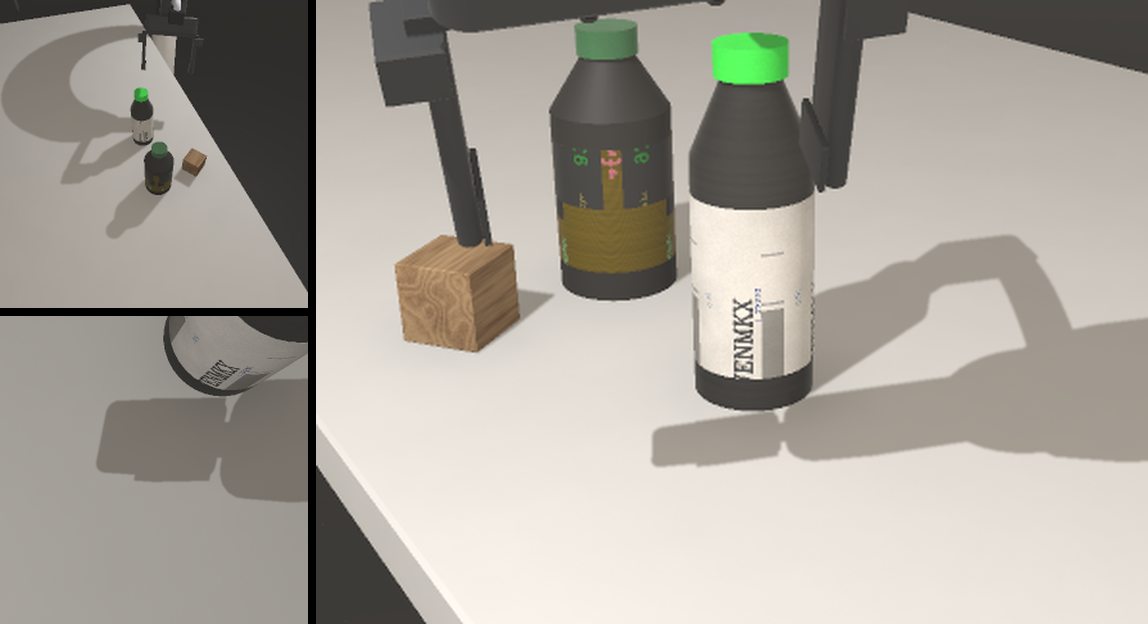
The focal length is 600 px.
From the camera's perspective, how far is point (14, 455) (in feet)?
0.826

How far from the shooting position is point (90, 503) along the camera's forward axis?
10.05 inches

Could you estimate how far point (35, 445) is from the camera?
0.831 feet

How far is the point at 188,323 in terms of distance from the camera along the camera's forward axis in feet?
0.710

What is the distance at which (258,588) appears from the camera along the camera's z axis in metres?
0.264

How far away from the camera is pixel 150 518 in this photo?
0.848 feet

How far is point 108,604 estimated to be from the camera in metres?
0.254

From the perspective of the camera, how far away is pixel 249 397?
10.54 inches

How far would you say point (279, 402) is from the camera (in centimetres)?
27.0
